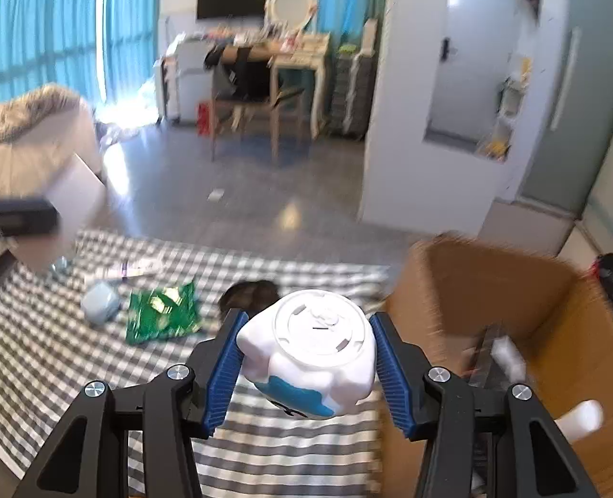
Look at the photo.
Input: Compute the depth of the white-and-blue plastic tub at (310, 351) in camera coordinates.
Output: Around 9.0cm
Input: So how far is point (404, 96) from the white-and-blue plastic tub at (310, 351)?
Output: Around 113.3cm
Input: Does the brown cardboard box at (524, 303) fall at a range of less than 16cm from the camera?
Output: No
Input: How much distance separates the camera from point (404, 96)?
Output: Around 97.0cm
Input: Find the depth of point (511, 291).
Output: Around 28.9cm
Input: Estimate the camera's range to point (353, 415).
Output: Around 22.0cm
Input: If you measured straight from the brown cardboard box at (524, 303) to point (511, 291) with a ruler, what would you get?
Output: Around 3.5cm
